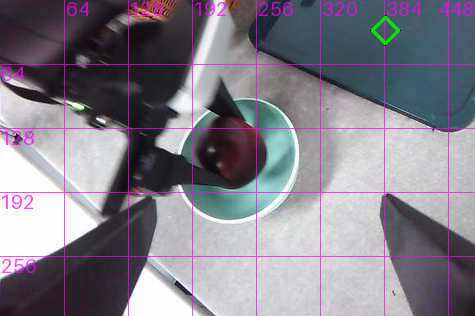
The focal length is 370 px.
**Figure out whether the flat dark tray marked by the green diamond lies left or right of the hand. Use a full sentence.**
To grasp the flat dark tray marked by the green diamond, the jaws have to slide right.

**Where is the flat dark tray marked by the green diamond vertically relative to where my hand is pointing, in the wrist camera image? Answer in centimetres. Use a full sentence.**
Aligning the fingers with the flat dark tray marked by the green diamond, as seen in the wrist camera, takes a vertical move of 1.5 centimeters up.

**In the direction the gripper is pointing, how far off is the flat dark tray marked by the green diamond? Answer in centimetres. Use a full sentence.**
In the pointing direction, the distance still to close between the jaws and the flat dark tray marked by the green diamond is 30.8 centimeters.

